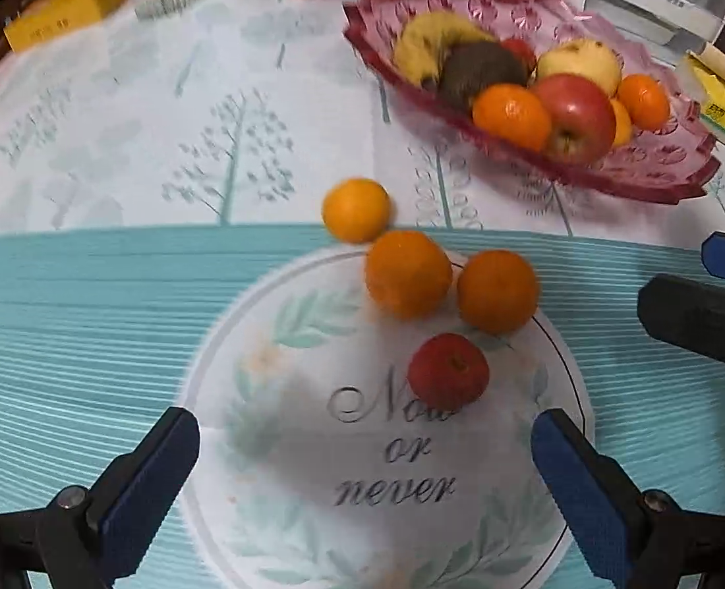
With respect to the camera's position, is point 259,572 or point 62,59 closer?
point 259,572

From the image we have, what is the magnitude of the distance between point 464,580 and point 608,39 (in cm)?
41.8

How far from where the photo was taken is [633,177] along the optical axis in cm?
21.1

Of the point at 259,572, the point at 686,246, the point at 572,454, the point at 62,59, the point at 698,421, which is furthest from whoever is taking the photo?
the point at 62,59

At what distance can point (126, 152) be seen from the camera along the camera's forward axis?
9.59 inches

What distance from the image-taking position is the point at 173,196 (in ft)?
0.74

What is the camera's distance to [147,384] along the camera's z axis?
17.6cm

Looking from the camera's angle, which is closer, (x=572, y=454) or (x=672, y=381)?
(x=572, y=454)

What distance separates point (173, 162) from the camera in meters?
0.24

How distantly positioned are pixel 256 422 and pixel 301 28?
1.137ft

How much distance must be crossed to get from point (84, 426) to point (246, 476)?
0.09m

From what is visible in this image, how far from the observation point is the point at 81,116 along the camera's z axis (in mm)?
265

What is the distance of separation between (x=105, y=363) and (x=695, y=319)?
9.60 inches

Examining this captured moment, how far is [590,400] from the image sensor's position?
18.3 centimetres

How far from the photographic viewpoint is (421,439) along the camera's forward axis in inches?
6.81

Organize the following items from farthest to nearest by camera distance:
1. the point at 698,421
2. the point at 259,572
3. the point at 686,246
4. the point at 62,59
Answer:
1. the point at 62,59
2. the point at 686,246
3. the point at 698,421
4. the point at 259,572

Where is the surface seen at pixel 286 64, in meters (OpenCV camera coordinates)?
(-0.062, -0.190, 0.292)

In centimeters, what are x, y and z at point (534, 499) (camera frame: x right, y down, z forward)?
(8.1, 9.6, 16.1)

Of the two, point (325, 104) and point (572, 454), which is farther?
point (325, 104)

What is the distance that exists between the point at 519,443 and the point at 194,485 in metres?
0.15

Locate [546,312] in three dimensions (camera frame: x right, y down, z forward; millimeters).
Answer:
(100, 10, 204)

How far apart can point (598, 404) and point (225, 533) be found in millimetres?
193

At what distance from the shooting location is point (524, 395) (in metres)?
0.18
